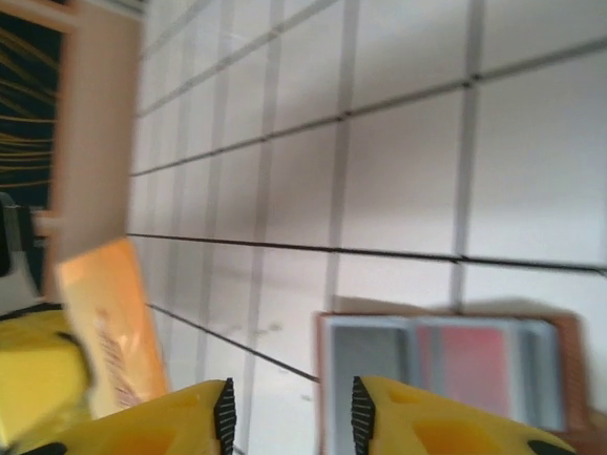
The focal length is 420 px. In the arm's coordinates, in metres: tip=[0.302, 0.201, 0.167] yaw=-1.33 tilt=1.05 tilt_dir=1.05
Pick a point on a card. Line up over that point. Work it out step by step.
Card: pixel (111, 327)
Where the gripper would land: (554, 358)
Error right in the image ≈ -0.061 m
Error up in the image ≈ 0.017 m
Image right, in the arm's axes = (cos(yaw), sin(yaw)) = (cos(-1.33), sin(-1.33)) = (0.238, -0.971)
Image up, in the arm's axes = (-sin(yaw), cos(yaw)) = (0.971, 0.238)
Move = error right × image right + error up × image up = -0.061 × (0.238, -0.971) + 0.017 × (0.971, 0.238) = (0.002, 0.063) m
New position = tip + move = (0.302, 0.201) + (0.002, 0.063) = (0.304, 0.264) m
Distance to move = √(0.002² + 0.063²) = 0.063 m
Lined up before moving (within 0.02 m)? 0.063 ≥ 0.02, so no
